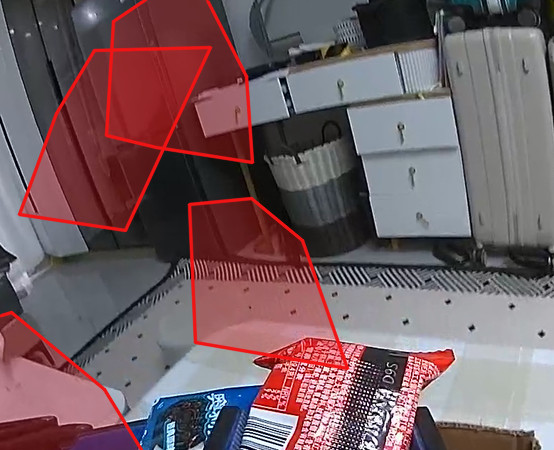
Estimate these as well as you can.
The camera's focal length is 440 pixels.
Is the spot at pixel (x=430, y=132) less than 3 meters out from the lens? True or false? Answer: True.
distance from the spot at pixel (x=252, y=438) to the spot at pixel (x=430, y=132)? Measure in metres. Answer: Best guess: 1.40 meters.
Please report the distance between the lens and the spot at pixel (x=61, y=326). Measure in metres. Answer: The camera is 2.09 meters from the spot at pixel (x=61, y=326).
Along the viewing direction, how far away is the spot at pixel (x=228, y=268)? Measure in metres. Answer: About 2.01 meters from the camera.
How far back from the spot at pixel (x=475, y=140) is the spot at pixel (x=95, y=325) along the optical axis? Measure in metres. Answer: The spot at pixel (x=95, y=325) is 0.66 meters farther back.
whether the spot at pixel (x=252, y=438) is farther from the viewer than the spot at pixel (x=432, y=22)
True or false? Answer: False.
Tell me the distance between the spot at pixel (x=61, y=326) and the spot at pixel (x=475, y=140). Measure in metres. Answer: ~2.11 meters
